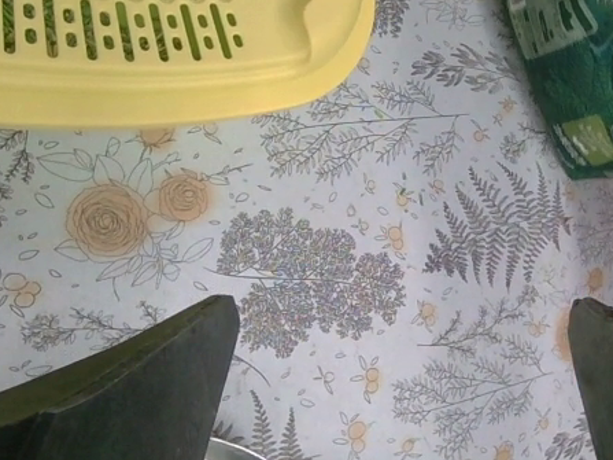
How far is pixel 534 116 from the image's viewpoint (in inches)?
18.23

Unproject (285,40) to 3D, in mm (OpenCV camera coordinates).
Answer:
(-8, -86, 272)

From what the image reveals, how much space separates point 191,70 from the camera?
0.26 meters

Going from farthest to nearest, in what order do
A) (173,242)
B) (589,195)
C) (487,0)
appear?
(589,195), (487,0), (173,242)

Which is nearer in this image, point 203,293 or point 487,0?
point 203,293

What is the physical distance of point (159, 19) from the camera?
0.26m

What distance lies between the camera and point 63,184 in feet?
1.07

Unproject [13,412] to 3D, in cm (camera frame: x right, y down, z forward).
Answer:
(-3.6, 2.3, 8.2)

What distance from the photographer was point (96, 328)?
0.33 metres

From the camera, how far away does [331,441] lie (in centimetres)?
37.5

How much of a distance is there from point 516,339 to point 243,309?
22.0cm

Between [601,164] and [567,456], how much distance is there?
242 mm

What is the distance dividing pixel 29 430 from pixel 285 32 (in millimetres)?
229

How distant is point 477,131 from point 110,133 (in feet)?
0.84

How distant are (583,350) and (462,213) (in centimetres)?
30.7

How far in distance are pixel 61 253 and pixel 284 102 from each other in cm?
13.9

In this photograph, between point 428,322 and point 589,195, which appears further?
point 589,195

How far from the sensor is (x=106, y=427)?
91 millimetres

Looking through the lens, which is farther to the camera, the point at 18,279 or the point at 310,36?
the point at 18,279

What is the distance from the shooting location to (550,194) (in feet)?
1.53

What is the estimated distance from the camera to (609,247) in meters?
0.49

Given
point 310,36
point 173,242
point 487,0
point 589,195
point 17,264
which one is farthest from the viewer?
point 589,195

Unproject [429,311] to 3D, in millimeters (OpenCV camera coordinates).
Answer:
(88, 57, 411)
